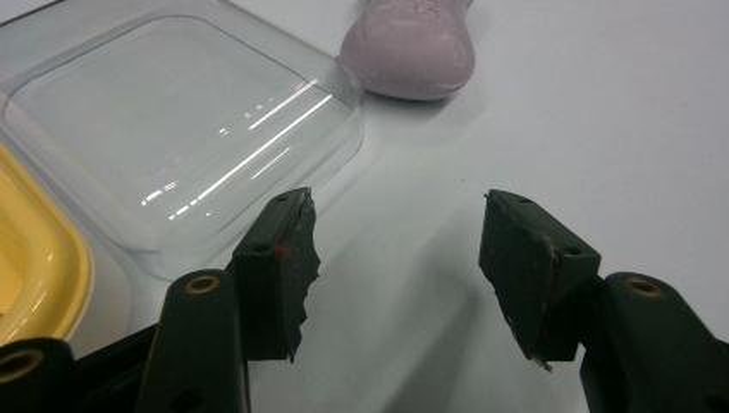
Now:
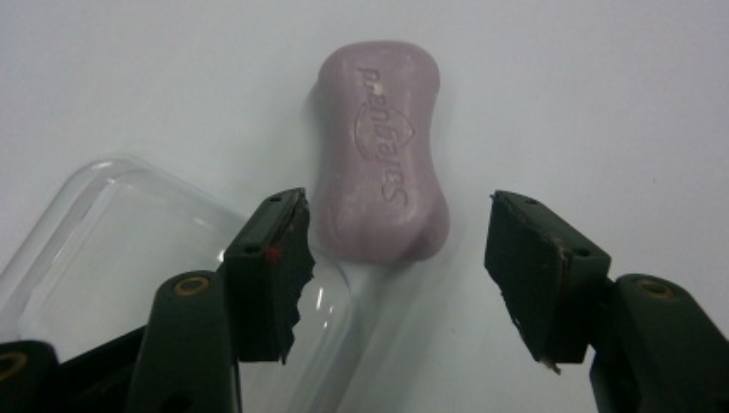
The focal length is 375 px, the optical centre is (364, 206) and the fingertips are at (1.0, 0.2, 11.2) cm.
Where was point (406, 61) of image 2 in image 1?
out of view
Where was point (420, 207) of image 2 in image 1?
[450, 25]
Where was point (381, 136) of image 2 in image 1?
out of view
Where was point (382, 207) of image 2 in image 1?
[414, 16]
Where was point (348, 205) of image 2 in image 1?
[380, 10]
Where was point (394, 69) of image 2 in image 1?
out of view
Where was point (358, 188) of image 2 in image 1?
[393, 2]
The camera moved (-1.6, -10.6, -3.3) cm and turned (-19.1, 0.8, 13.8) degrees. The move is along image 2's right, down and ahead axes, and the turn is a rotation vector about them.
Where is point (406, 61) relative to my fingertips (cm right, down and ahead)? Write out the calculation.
Same point in image 1: out of view, so can't triangulate
Estimated depth ≈ 14.5 cm
Right of the camera = (x − centre x) × depth ÷ focal length = (406 − 364) × 14.5 ÷ 375 = 1.6 cm
Down from the camera = (y − centre y) × depth ÷ focal length = (61 − 206) × 14.5 ÷ 375 = -5.6 cm
Offset = (right, down, depth) − fingertips = (1.6, -5.6, 14.5) − (1.0, 0.2, 11.2) = (0.6, -5.8, 3.3) cm
Is that point where the fingertips would close? no
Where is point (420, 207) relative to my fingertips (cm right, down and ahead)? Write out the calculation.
Same point in image 1: (450, 25)
Lens distortion: small
Corrected for the turn = (450, 25) rotated by (19.1, -0.8, -13.8) degrees = (392, -187)
Shift in y = -187 − 207 = -394 px
Pixels from centre = -187 − 206 = -393 px
Depth = (focal length × move down − pixels from centre × move ahead) ÷ shift = (375 × (-10.6) − (-393) × (-3.3)) ÷ (-394) = (-3975 − 1296.9) ÷ (-394) = -5271.9 ÷ (-394) = 13.4 cm
Right of the camera = (x − centre x) × depth ÷ focal length = (420 − 364) × 13.4 ÷ 375 = 2.0 cm
Down from the camera = (y − centre y) × depth ÷ focal length = (207 − 206) × 13.4 ÷ 375 = 0.0 cm
Offset = (right, down, depth) − fingertips = (2.0, 0.0, 13.4) − (1.0, 0.2, 11.2) = (1.0, -0.2, 2.2) cm
Is that point where the fingertips would close? no
